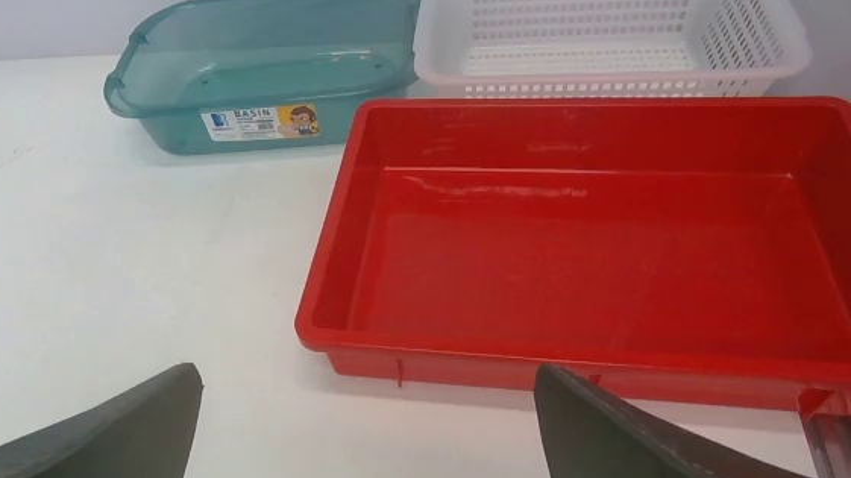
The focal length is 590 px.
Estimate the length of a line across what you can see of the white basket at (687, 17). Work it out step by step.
Actual size ≈ 35.9 cm
Edge pixels: (419, 18), (797, 18)
Apparent size = 797 - 419 = 378 px
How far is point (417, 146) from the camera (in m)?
0.609
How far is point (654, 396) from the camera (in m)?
0.436
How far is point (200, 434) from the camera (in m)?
0.477
